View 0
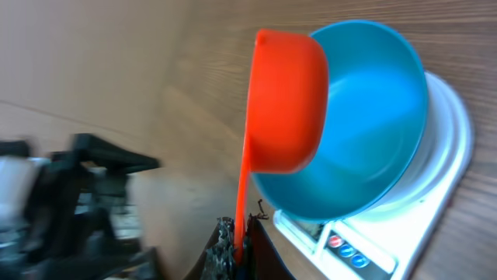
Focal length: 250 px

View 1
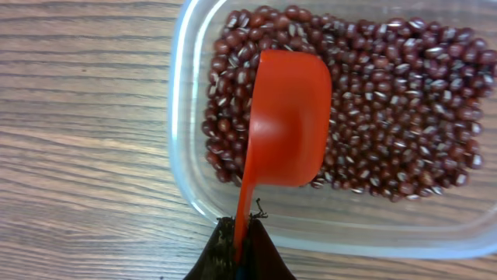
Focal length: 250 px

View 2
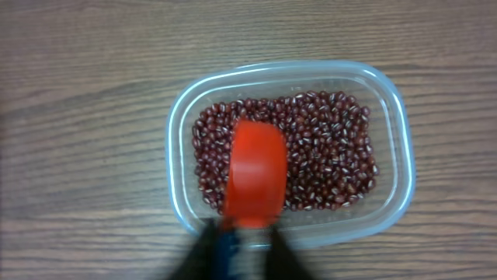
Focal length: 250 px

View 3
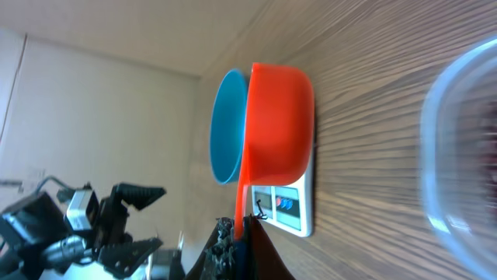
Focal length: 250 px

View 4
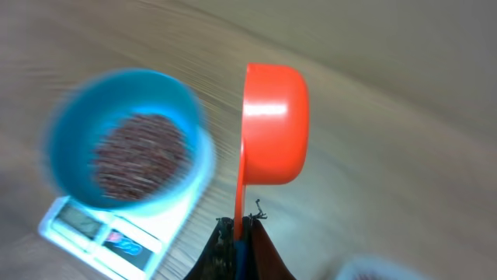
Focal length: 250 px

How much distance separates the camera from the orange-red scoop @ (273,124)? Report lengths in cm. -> 10.3 centimeters
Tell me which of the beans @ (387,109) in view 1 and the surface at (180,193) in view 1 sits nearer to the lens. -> the beans @ (387,109) in view 1
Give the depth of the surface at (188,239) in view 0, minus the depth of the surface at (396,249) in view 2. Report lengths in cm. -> 29.1 centimeters
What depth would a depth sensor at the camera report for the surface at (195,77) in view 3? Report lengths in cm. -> 105.8 centimeters
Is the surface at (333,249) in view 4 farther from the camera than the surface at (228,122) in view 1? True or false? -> true
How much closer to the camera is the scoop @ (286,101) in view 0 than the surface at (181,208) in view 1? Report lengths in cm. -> 9.3 centimeters
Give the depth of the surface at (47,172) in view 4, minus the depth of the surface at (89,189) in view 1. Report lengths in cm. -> 17.8 centimeters
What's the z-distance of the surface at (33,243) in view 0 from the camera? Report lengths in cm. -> 20.7 centimeters
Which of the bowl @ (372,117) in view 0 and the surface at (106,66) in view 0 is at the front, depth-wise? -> the bowl @ (372,117) in view 0
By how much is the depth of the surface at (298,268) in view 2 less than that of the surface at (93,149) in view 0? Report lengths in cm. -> 19.0 centimeters
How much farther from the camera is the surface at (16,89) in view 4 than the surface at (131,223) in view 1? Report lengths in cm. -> 23.3 centimeters
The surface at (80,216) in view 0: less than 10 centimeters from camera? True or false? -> false
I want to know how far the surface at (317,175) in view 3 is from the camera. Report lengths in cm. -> 32.5 centimeters
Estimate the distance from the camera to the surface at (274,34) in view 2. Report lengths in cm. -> 24.5 centimeters
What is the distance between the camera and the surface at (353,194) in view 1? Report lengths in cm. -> 17.8 centimeters
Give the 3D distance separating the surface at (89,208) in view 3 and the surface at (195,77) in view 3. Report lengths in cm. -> 79.0 centimeters
